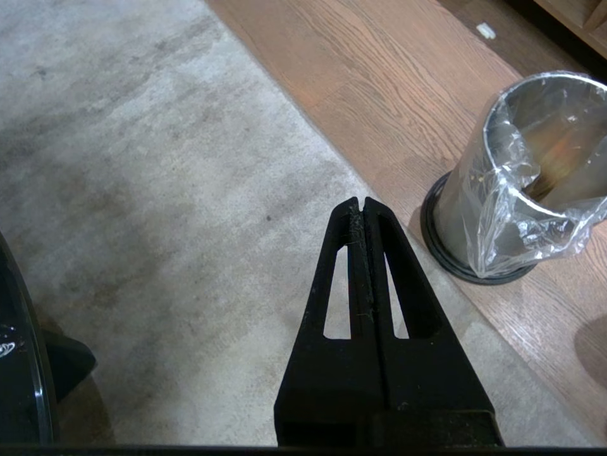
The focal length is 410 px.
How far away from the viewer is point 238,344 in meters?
0.723

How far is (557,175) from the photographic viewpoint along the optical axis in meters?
0.592

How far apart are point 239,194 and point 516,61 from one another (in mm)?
680

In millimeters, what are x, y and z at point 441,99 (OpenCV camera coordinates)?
(299, -276, 881)

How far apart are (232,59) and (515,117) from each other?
2.111ft

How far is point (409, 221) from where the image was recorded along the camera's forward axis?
0.786 m

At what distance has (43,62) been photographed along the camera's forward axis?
977 millimetres

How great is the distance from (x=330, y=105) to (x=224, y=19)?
1.162 feet

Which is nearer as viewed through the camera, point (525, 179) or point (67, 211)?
point (525, 179)

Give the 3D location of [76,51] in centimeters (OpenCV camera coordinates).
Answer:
(-52.3, -40.7, 98.2)

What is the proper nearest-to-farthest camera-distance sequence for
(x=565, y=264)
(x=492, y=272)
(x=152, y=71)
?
(x=492, y=272)
(x=565, y=264)
(x=152, y=71)

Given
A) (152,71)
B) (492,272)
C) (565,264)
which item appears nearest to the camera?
(492,272)

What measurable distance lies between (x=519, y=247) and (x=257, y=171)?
54.3 cm

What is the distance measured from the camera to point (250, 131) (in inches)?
34.53

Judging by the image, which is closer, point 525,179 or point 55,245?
point 525,179

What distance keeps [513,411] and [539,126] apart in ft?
1.491

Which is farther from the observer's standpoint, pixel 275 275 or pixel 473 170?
pixel 275 275

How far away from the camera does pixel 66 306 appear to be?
77.5 cm

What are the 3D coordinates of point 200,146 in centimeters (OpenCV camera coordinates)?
(-21.3, -16.7, 87.0)

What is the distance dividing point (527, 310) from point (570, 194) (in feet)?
0.849

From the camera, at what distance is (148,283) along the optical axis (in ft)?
2.542

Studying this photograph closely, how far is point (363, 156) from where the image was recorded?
84.5 centimetres

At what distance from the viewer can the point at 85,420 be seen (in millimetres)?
703
